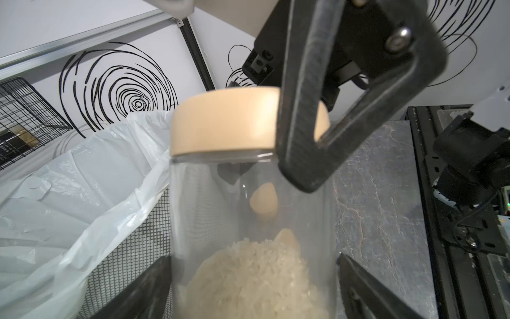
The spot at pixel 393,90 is 336 mm above the tabletop.
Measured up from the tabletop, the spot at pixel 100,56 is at 357 mm.
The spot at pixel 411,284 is 0 mm above the tabletop.
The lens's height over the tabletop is 374 mm.
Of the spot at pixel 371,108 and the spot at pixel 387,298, the spot at pixel 371,108 is higher.
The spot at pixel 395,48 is 346 mm above the tabletop.
